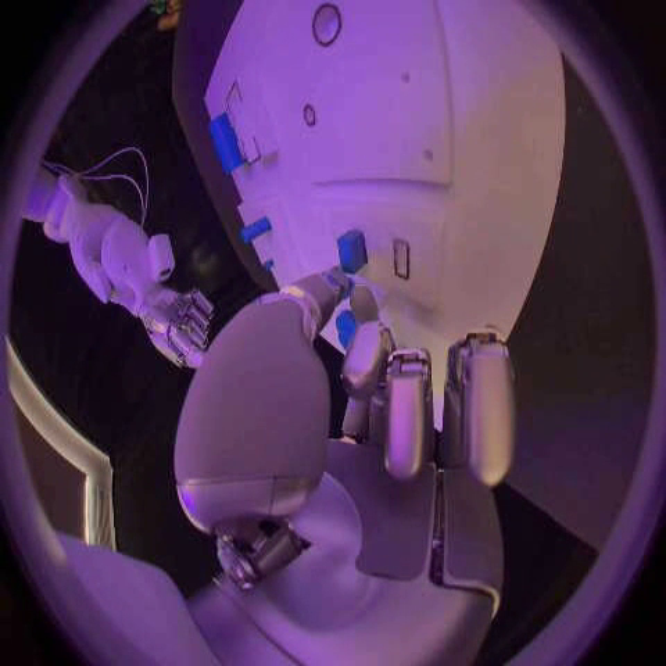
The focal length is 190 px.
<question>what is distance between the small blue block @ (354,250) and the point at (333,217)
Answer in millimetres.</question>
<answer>40 mm</answer>
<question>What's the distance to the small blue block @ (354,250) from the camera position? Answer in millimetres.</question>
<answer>135 mm</answer>
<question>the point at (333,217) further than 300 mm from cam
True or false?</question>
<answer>false</answer>
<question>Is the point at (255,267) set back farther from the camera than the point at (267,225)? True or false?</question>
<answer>true</answer>
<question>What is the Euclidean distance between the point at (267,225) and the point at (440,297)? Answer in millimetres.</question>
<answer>220 mm</answer>
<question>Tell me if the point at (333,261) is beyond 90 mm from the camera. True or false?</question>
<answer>true</answer>
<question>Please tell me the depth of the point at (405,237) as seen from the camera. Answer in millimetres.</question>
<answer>114 mm</answer>
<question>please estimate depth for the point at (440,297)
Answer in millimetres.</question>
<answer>120 mm</answer>
